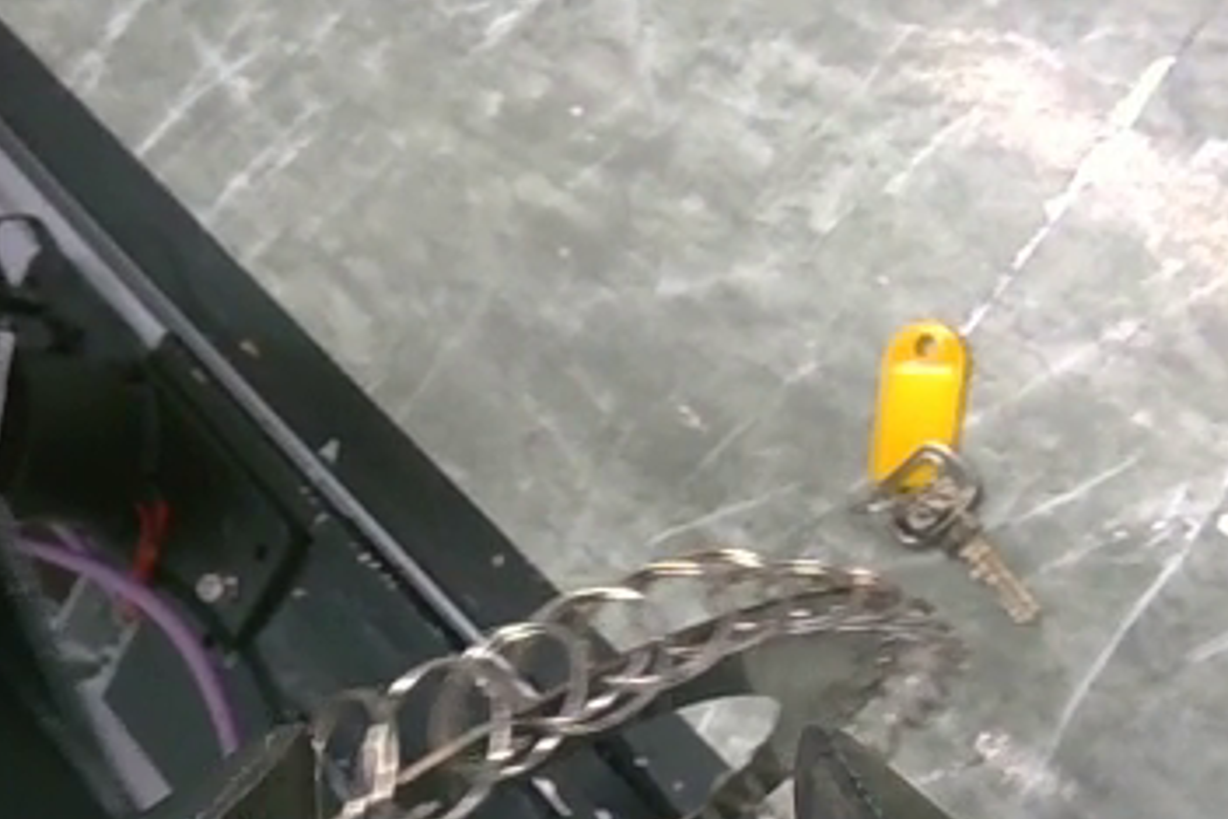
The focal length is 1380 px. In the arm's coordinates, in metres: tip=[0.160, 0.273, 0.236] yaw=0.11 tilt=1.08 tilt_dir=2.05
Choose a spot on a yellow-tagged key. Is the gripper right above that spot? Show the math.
Yellow-tagged key: at (928, 362)
Spot straight below the gripper: (1111, 735)
Offset right in the picture ≈ -0.042 m
Offset up in the picture ≈ 0.097 m
Picture right, in the arm's axes = (cos(yaw), sin(yaw)) = (cos(0.11), sin(0.11)) = (0.994, 0.110)
Picture up, in the arm's axes = (-sin(yaw), cos(yaw)) = (-0.110, 0.994)
Move = offset right × picture right + offset up × picture up = -0.042 × (0.994, 0.110) + 0.097 × (-0.110, 0.994) = (-0.052, 0.092) m
Target = tip + move = (0.160, 0.273) + (-0.052, 0.092) = (0.108, 0.365) m
Distance to move = √((-0.052)² + 0.092²) = 0.106 m
Lined up (within 0.02 m)? 0.106 ≥ 0.02, so no
